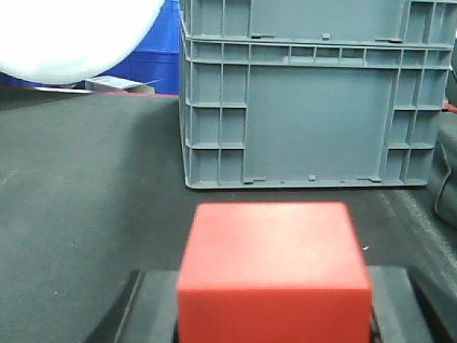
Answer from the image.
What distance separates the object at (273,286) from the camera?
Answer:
approximately 0.083 m
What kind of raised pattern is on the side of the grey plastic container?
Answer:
Ribs forming rectangular panels
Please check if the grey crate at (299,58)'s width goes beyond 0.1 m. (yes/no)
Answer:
yes
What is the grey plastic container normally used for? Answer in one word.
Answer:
Storage
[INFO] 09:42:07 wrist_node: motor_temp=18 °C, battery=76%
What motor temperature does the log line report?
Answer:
18 °C
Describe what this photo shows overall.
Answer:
A glossy red-orange block is in the foreground, close to the camera, with dark gripper parts beside it. Behind it, a grey plastic crate stands on a dark surface. A rounded white object and something blue are in the upper left.
